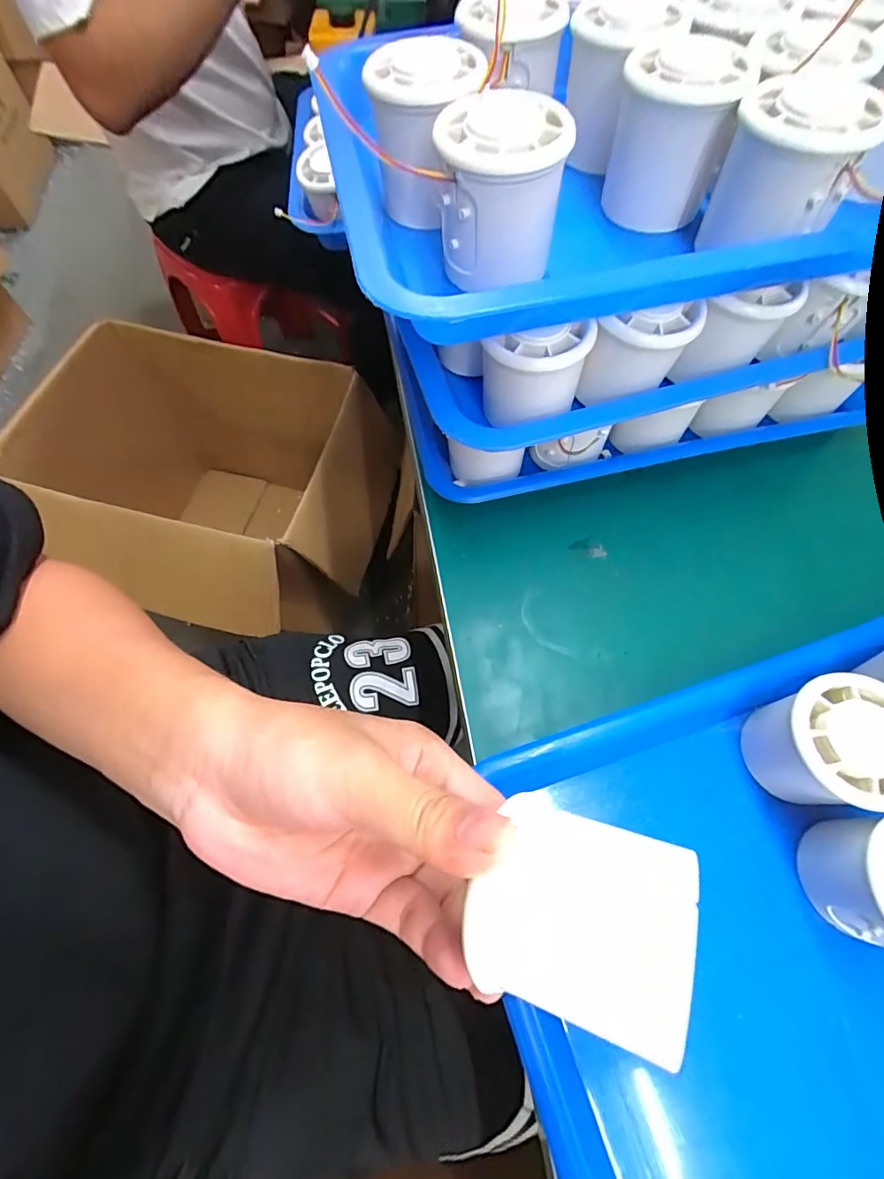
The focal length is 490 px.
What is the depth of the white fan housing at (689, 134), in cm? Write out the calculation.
Edge pixels: (714, 35), (625, 229)
Actual size ≈ 10.8 cm
Size in the image = √((714 - 625)² + (229 - 35)²) = 213 px
Depth = focal length × actual size / size in the image = 490 × 10.8 / 213 = 24.8 cm
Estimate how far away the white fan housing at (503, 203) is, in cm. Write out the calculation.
Edge pixels: (503, 88), (503, 287)
Actual size ≈ 9.2 cm
Size in the image = 287 - 88 = 199 px
Depth = focal length × actual size / size in the image = 490 × 9.2 / 199 = 22.7 cm
